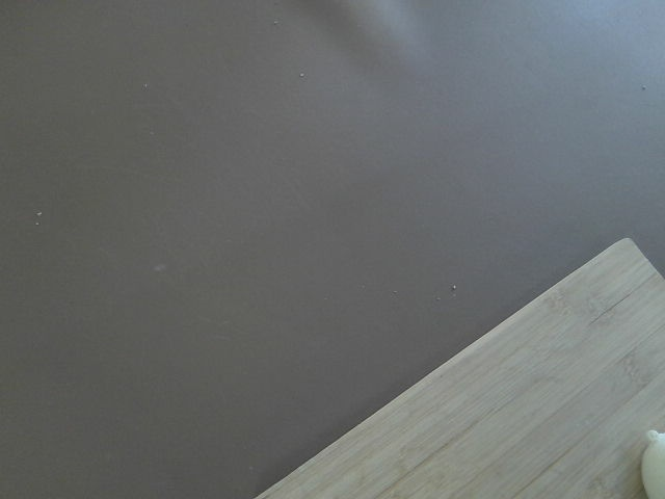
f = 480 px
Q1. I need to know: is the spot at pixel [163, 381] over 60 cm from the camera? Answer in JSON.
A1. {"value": false}

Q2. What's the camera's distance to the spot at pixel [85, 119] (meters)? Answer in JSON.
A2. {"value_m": 0.366}

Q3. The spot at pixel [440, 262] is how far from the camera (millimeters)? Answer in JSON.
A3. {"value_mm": 361}

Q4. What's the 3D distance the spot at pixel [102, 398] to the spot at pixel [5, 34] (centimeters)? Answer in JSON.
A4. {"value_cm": 30.0}

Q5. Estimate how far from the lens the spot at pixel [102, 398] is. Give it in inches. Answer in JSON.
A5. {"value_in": 12.0}

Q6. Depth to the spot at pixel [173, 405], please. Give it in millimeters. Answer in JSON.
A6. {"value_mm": 307}

